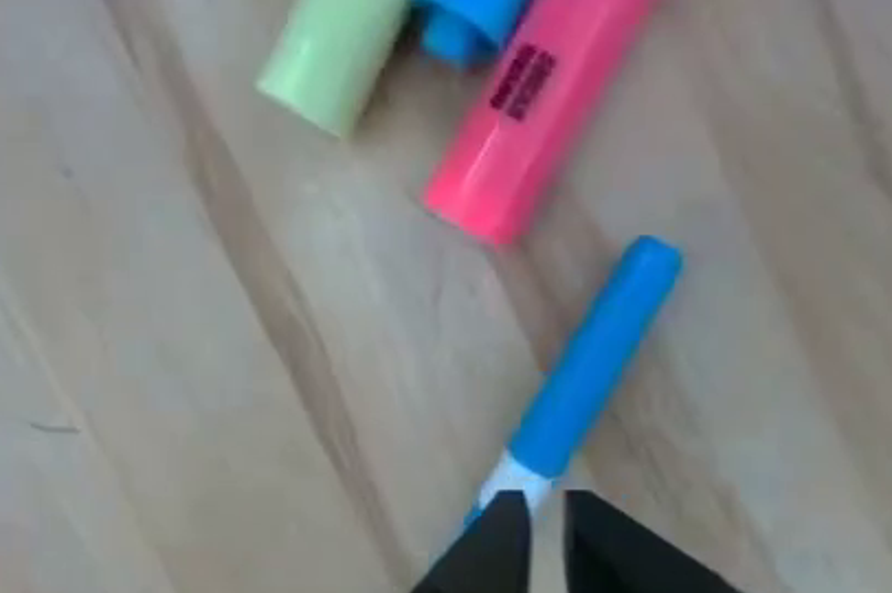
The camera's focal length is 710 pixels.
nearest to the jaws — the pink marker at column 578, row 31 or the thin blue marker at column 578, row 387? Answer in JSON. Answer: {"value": "thin blue marker"}
